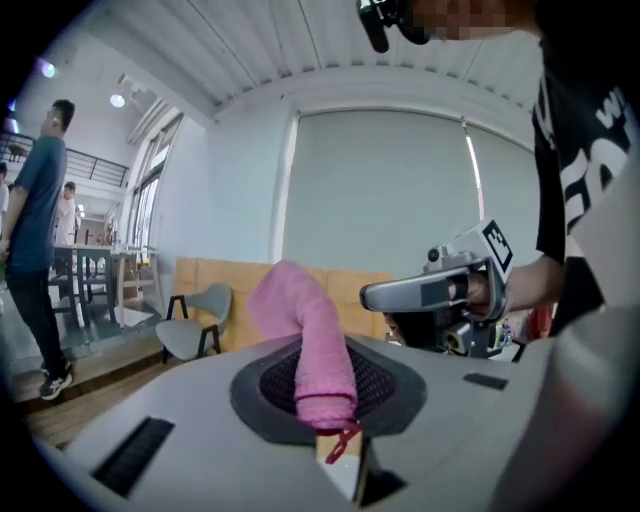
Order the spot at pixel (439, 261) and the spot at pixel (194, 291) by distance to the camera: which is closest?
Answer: the spot at pixel (439, 261)
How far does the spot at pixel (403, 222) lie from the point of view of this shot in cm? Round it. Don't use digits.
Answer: one hundred seven centimetres
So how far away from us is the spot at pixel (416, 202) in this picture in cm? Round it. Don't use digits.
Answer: one hundred four centimetres
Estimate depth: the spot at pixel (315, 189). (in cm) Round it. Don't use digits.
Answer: one hundred twenty centimetres
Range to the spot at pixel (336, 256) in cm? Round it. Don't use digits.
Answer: one hundred sixteen centimetres
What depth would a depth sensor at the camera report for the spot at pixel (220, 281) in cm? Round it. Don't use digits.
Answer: one hundred thirteen centimetres
